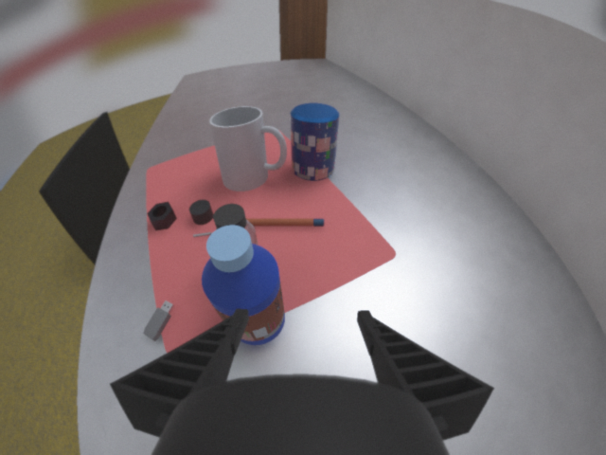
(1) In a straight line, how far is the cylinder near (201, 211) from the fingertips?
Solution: 25.2 cm
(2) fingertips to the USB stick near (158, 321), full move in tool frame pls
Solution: left by 15.8 cm, down by 6.9 cm, forward by 8.8 cm
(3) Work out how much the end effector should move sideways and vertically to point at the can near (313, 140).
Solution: right by 1.5 cm, up by 13.5 cm
